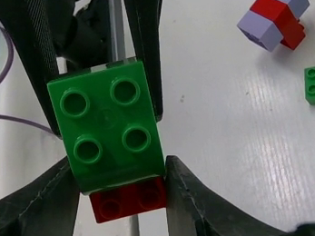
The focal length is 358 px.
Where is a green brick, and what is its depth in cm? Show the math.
Position in the image: (107, 131)
Opposite edges: (63, 138), (155, 115)
Size in pixels = sqrt((155 - 63)**2 + (138 - 115)**2) = 95 px
True size ~ 3.2 cm
Distance from the camera = focal length * true size / size in pixels = 358 * 3.2 / 95 = 12.1 cm
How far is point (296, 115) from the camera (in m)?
0.347
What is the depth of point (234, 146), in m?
0.380
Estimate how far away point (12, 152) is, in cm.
66.2
